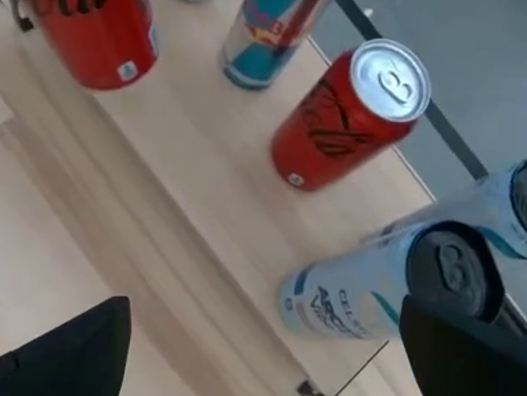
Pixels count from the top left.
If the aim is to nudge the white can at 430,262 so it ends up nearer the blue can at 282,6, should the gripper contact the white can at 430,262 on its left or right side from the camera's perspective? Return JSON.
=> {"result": "right"}
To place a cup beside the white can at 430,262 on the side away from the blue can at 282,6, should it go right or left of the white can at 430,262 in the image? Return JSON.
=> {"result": "right"}
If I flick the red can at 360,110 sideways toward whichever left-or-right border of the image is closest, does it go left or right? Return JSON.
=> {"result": "right"}
